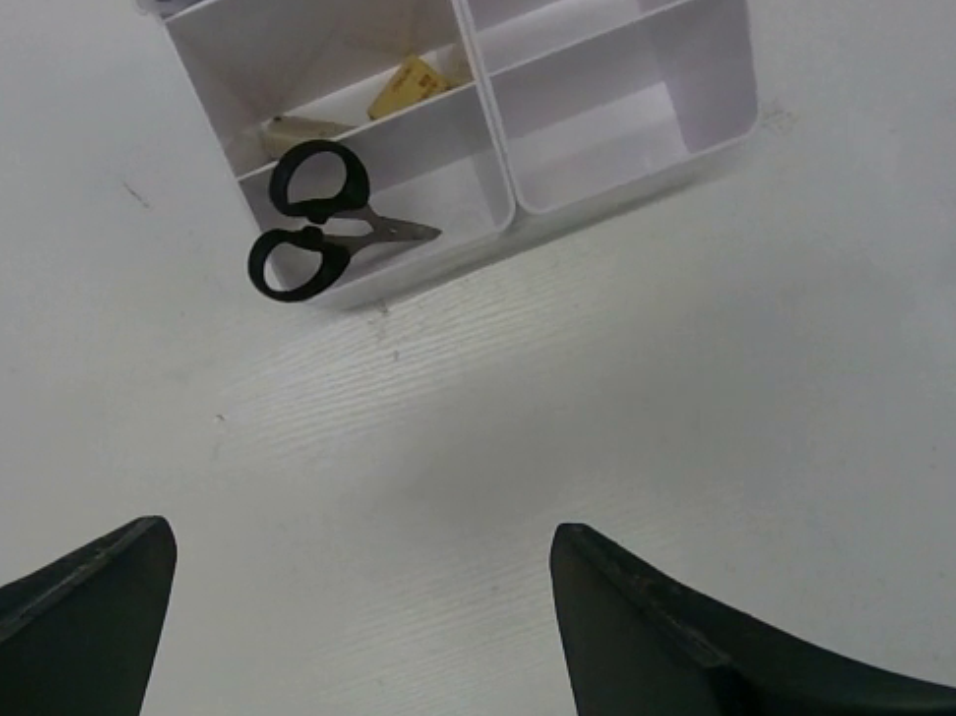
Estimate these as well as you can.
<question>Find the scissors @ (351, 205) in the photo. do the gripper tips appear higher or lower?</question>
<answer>lower</answer>
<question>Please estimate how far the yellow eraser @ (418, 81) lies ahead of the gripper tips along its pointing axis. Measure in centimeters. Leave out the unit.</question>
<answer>26.0</answer>
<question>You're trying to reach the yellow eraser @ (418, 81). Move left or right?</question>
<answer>right</answer>
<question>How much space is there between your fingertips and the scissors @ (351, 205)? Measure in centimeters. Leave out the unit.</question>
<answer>17.6</answer>
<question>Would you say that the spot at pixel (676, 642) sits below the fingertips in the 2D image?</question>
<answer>yes</answer>
